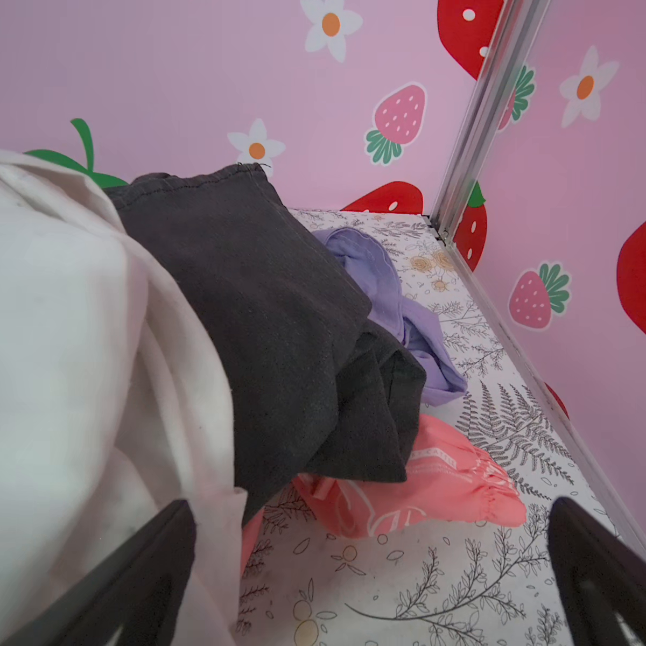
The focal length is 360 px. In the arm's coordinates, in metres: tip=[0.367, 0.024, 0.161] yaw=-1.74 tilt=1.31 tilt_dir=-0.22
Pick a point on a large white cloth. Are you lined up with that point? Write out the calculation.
Large white cloth: pixel (49, 415)
Spot straight below the gripper: (310, 633)
Offset right in the image ≈ -0.084 m
Offset up in the image ≈ 0.018 m
Image right, in the arm's axes = (cos(yaw), sin(yaw)) = (cos(-1.74), sin(-1.74)) = (-0.168, -0.986)
Image up, in the arm's axes = (-sin(yaw), cos(yaw)) = (0.986, -0.168)
Move = offset right * image right + offset up * image up = -0.084 * (-0.168, -0.986) + 0.018 * (0.986, -0.168) = (0.032, 0.080) m
New position = tip + move = (0.367, 0.024) + (0.032, 0.080) = (0.399, 0.104) m
Distance to move = sqrt(0.032^2 + 0.080^2) = 0.086 m
Lined up (within 0.02 m)? 0.086 >= 0.02, so no
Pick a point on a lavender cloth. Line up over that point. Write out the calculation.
Lavender cloth: pixel (404, 317)
Spot straight below the gripper: (310, 633)
Offset right in the image ≈ 0.057 m
Offset up in the image ≈ 0.203 m
Image right, in the arm's axes = (cos(yaw), sin(yaw)) = (cos(-1.74), sin(-1.74)) = (-0.168, -0.986)
Image up, in the arm's axes = (-sin(yaw), cos(yaw)) = (0.986, -0.168)
Move = offset right * image right + offset up * image up = 0.057 * (-0.168, -0.986) + 0.203 * (0.986, -0.168) = (0.191, -0.090) m
New position = tip + move = (0.367, 0.024) + (0.191, -0.090) = (0.558, -0.066) m
Distance to move = sqrt(0.191^2 + (-0.090)^2) = 0.211 m
Already lined up (within 0.02 m)? 0.211 >= 0.02, so no
